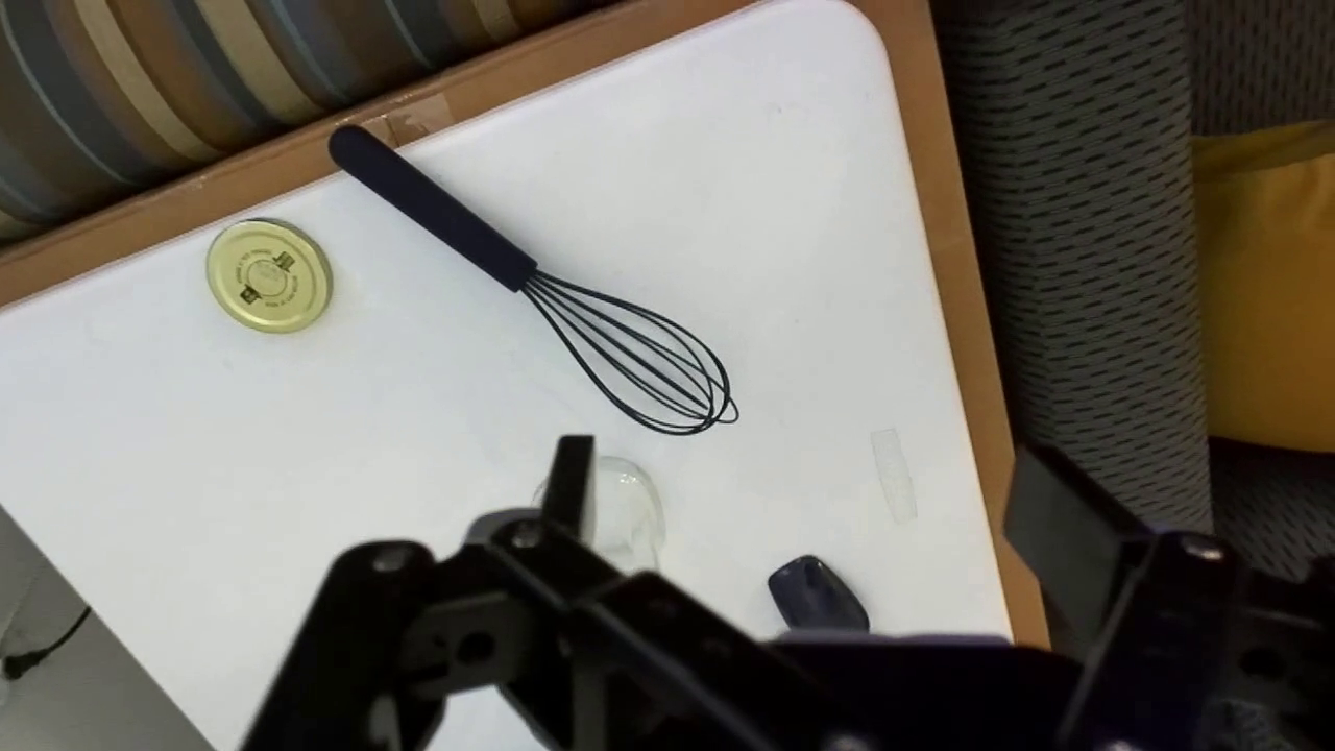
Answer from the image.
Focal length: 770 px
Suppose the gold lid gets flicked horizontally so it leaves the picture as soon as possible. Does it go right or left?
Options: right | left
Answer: left
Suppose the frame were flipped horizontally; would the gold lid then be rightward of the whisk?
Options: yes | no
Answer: yes
